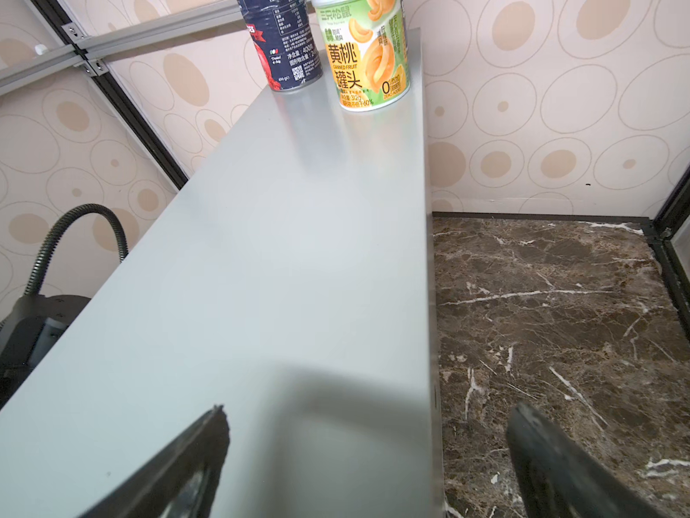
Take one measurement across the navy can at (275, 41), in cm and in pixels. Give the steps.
Real size ≈ 6.5 cm
Opposite edges: (255, 47), (311, 33)
Size in the image = √((311 - 255)² + (47 - 33)²) = 58 px
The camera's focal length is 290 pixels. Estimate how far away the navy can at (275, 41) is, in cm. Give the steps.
Depth = focal length · real size / size in the image = 290 · 6.5 / 58 = 32.5 cm
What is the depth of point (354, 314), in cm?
13.3
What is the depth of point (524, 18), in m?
0.42
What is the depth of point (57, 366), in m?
0.15
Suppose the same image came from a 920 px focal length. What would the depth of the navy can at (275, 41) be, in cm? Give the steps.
Depth = focal length · real size / size in the image = 920 · 6.5 / 58 = 103.1 cm
